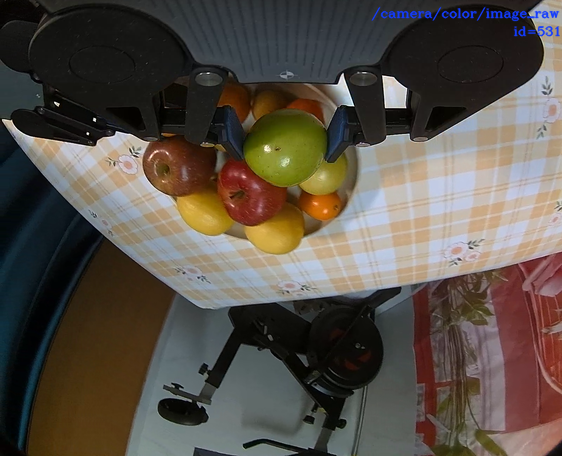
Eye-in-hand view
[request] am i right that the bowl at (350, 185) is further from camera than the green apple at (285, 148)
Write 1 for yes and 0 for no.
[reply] 1
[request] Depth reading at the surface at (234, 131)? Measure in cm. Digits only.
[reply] 11.2
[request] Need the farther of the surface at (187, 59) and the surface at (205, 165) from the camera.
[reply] surface at (205, 165)
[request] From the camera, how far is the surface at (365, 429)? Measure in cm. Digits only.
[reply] 109.4
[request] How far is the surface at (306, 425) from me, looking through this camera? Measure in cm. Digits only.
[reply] 109.7
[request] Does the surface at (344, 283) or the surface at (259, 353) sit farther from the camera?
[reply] surface at (259, 353)
